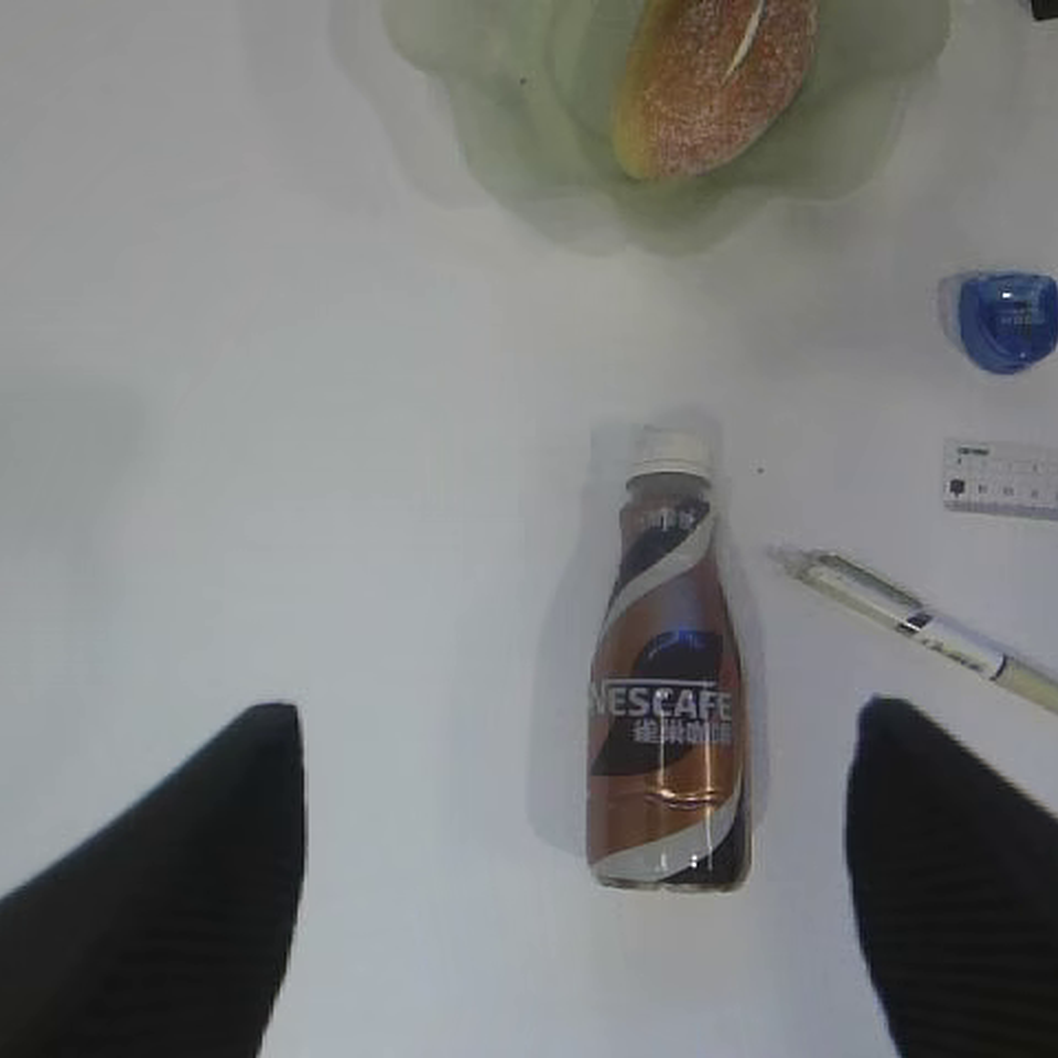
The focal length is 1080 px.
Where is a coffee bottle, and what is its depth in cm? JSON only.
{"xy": [666, 695], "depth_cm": 37.2}
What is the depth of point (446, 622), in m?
0.432
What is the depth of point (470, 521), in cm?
43.9
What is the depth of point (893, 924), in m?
0.107
